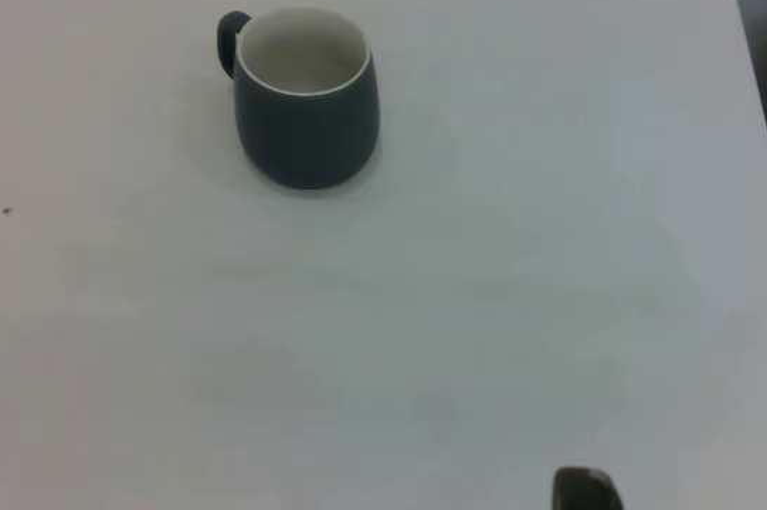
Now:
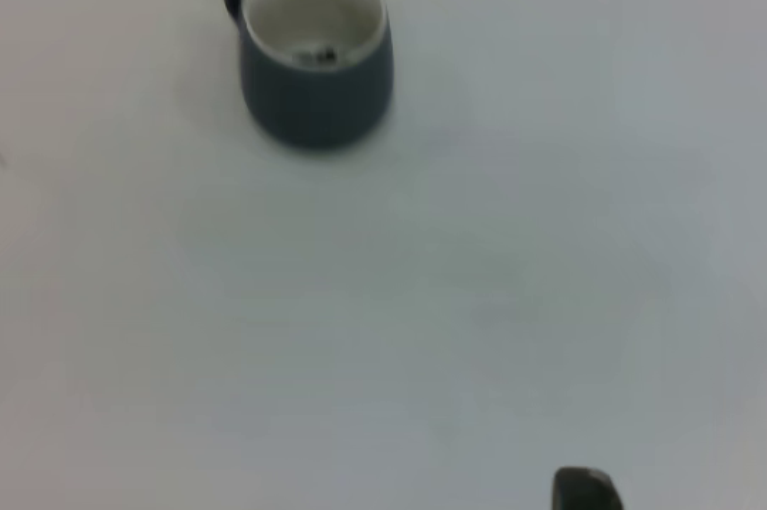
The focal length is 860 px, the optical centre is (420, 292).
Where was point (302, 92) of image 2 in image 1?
[295, 123]
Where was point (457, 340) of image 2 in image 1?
[457, 350]
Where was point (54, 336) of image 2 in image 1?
[61, 367]
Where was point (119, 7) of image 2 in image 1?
[119, 73]
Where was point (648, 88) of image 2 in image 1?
[619, 117]
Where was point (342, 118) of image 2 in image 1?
[333, 149]
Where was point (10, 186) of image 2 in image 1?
[17, 232]
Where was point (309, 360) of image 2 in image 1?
[313, 376]
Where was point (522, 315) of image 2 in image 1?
[519, 324]
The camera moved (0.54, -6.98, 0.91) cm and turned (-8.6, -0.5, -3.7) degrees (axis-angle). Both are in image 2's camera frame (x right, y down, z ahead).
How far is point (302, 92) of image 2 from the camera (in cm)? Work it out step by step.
In image 1: (295, 123)
Lens distortion: small
Without the rotation = (295, 123) rotated by (8.6, 0.5, 3.7) degrees = (313, -24)
Disparity in y = -24 − 92 = -116 px
Pixels from centre = -24 − 292 = -316 px
Depth = (focal length × move down − pixels from centre × move ahead) / disparity = (860 × (-6.98) − (-316) × 0.91) / (-116) = (-6002.8 − (-287.56)) / (-116) = -5715.24 / (-116) = 49.3 cm
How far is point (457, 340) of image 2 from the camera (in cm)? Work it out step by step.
In image 1: (457, 350)
Lens distortion: small
Without the rotation = (457, 350) rotated by (8.6, 0.5, 3.7) degrees = (465, 223)
Disparity in y = 223 − 340 = -117 px
Pixels from centre = 223 − 292 = -69 px
Depth = (focal length × move down − pixels from centre × move ahead) / disparity = (860 × (-6.98) − (-69) × 0.91) / (-117) = (-6002.8 − (-62.79)) / (-117) = -5940.01 / (-117) = 50.8 cm
